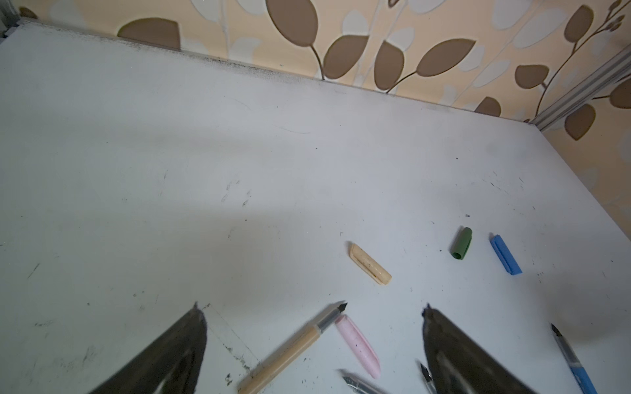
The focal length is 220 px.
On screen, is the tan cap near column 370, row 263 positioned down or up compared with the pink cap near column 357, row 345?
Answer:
Up.
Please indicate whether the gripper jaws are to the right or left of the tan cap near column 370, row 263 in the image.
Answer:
Left.
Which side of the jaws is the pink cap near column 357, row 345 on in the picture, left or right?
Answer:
Right.
